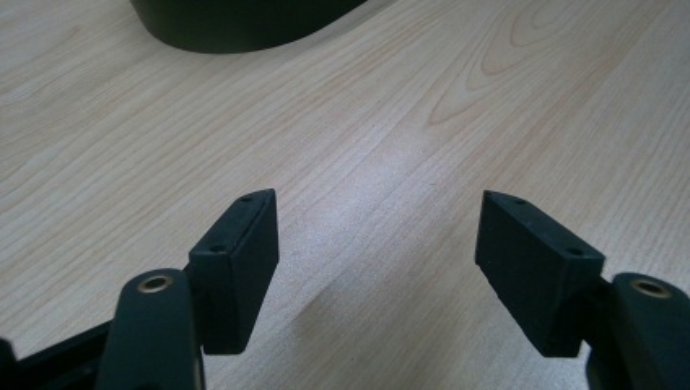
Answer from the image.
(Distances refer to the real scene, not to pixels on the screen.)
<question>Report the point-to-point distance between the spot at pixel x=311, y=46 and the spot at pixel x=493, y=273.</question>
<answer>16.2 centimetres</answer>
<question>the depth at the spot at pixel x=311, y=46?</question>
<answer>20.0 centimetres</answer>
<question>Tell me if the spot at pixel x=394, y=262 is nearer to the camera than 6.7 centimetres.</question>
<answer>No</answer>
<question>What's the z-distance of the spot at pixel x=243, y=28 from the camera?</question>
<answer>18.7 centimetres</answer>
